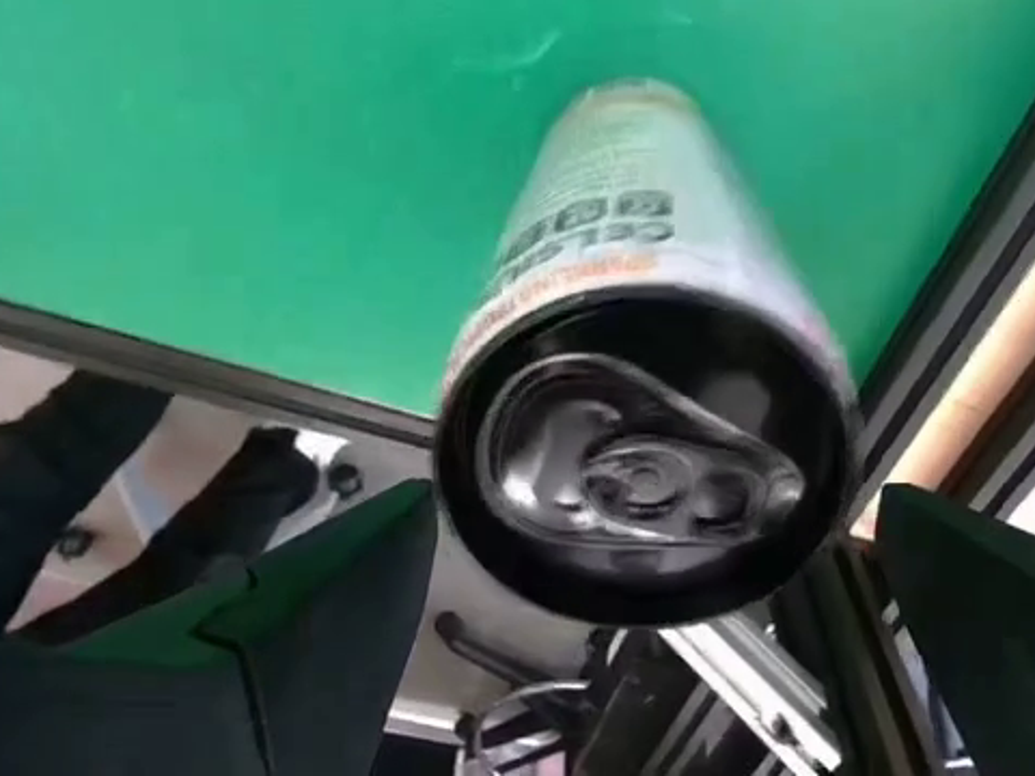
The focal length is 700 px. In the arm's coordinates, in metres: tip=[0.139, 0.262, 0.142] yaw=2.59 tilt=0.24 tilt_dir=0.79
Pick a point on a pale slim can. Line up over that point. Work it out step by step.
Pale slim can: pixel (632, 302)
Going straight down, the gripper lands at: (661, 510)
Error right in the image ≈ -0.006 m
Error up in the image ≈ 0.039 m
Image right, in the arm's axes = (cos(yaw), sin(yaw)) = (cos(2.59), sin(2.59)) = (-0.852, 0.524)
Image up, in the arm's axes = (-sin(yaw), cos(yaw)) = (-0.524, -0.852)
Move = error right × image right + error up × image up = -0.006 × (-0.852, 0.524) + 0.039 × (-0.524, -0.852) = (-0.015, -0.036) m
New position = tip + move = (0.139, 0.262) + (-0.015, -0.036) = (0.124, 0.226) m
Distance to move = √((-0.015)² + (-0.036)²) = 0.039 m
Lined up before moving (within 0.02 m)? 0.039 ≥ 0.02, so no
